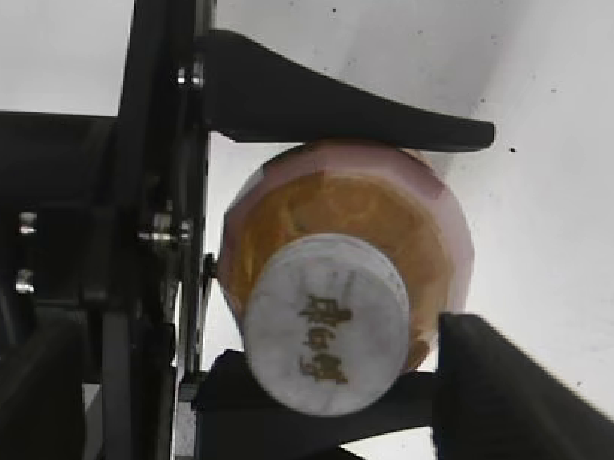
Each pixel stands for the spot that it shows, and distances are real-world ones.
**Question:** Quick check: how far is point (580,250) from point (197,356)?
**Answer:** 20.9 cm or so.

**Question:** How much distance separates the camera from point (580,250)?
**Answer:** 33.5 cm.

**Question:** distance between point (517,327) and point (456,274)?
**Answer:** That's roughly 18.8 cm.

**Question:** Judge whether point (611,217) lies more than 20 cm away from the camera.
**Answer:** Yes.

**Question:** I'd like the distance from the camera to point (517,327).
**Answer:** Estimated at 34.5 cm.

